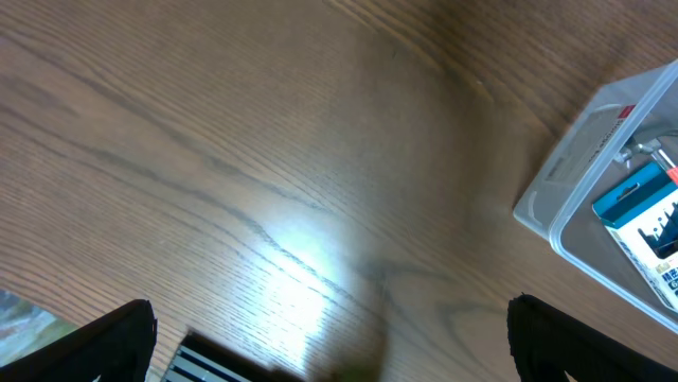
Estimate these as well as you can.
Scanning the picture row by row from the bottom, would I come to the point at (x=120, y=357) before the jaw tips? yes
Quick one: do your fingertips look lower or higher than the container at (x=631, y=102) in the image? lower
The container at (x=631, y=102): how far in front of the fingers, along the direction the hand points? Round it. 21cm
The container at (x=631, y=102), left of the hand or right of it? right
